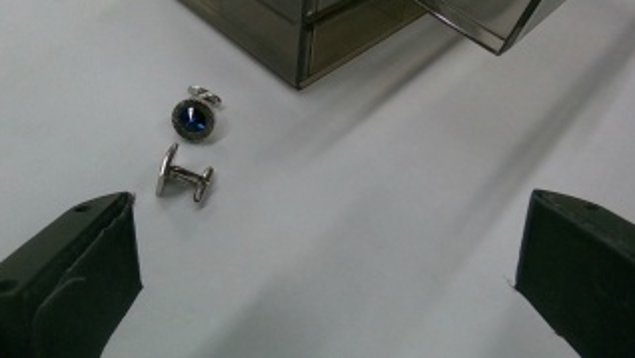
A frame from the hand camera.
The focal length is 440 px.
### Does the round silver cufflink @ 192,117 measure less than 4 centimeters from side to side?
Yes

